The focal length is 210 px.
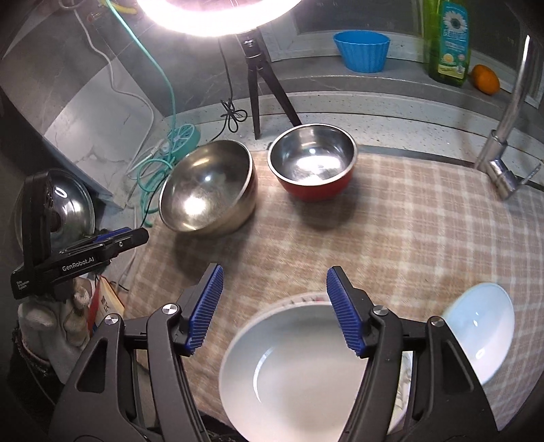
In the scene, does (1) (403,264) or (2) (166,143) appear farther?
(2) (166,143)

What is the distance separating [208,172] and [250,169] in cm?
9.7

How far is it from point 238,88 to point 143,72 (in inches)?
11.47

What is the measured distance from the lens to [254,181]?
24.4 cm

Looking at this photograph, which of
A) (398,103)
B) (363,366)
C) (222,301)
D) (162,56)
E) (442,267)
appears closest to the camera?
(363,366)

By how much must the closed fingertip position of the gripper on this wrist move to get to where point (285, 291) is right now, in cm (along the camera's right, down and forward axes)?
(1.2, 5.2, 10.2)

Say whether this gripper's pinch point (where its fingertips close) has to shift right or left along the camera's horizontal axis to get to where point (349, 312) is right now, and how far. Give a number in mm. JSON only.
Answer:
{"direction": "right", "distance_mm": 31}

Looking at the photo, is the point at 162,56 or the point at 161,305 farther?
the point at 162,56

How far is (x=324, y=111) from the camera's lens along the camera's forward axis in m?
0.392

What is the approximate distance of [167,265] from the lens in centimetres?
30.1

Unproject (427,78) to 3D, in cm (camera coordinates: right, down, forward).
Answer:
(29.7, -26.5, 25.4)

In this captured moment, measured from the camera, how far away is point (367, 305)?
77 millimetres

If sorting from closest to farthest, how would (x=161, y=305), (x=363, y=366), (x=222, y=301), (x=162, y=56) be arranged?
(x=363, y=366) < (x=222, y=301) < (x=161, y=305) < (x=162, y=56)

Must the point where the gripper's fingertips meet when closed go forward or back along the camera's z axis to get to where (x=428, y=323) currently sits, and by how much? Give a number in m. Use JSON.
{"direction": "back", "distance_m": 0.070}

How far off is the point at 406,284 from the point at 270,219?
0.616 ft

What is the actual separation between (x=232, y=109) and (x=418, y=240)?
1.205 ft

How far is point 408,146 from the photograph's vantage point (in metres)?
0.301

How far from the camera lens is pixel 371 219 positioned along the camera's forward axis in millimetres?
236

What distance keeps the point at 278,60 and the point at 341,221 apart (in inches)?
16.72

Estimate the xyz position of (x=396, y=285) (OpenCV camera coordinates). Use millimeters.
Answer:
(134, 77, 192)

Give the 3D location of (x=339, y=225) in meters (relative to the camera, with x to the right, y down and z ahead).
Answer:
(0.079, 0.013, 0.245)

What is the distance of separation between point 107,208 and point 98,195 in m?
0.056

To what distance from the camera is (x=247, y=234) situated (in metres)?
0.278

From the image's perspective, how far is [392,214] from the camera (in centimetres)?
23.0

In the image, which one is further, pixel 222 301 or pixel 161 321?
pixel 222 301

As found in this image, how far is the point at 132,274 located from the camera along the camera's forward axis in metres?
0.355

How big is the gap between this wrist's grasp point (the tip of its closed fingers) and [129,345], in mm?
95
